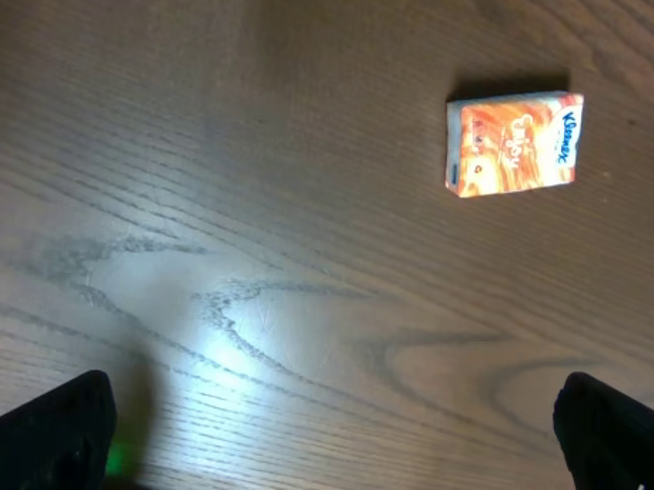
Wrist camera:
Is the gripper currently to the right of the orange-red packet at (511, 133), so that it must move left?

no

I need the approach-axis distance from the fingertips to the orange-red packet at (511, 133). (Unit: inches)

7.3 inches

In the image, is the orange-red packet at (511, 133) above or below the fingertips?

above

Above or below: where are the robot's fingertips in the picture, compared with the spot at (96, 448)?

above

